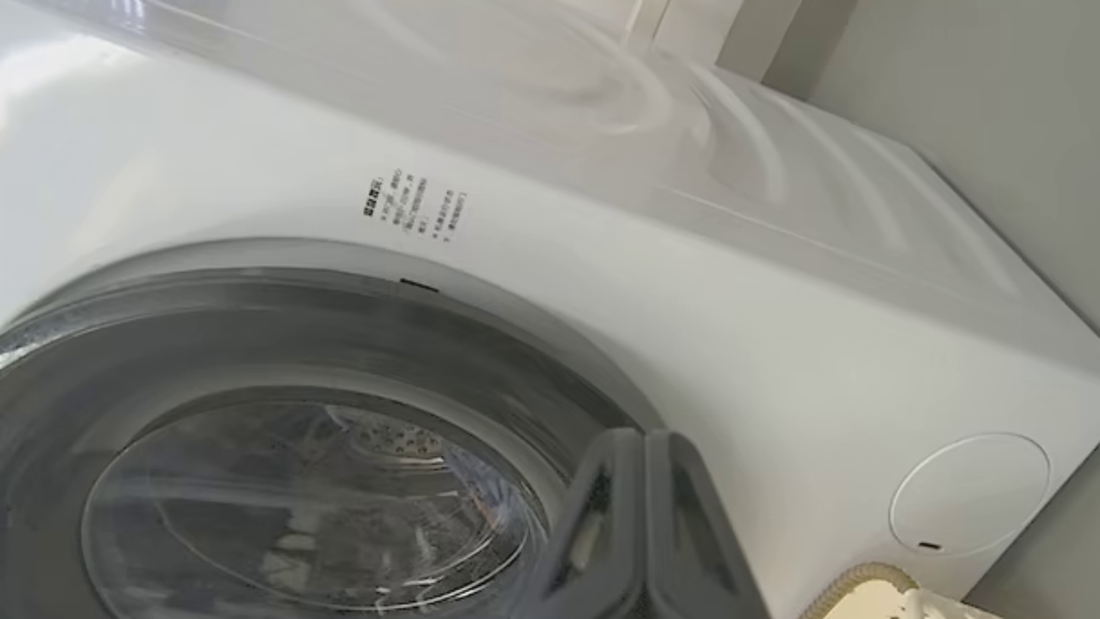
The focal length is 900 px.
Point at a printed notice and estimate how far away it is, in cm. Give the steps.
Position in the image: (420, 207)
Edge pixels: (369, 186), (461, 221)
Size in the image = √((461 − 369)² + (221 − 186)²) = 98 px
True size ≈ 4.5 cm
Distance from the camera = focal length × true size / size in the image = 900 × 4.5 / 98 = 41.3 cm
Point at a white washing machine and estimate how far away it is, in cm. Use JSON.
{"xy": [210, 228], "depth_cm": 41.9}
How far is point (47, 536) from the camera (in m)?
0.514
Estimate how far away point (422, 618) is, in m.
0.634
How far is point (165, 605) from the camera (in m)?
0.592
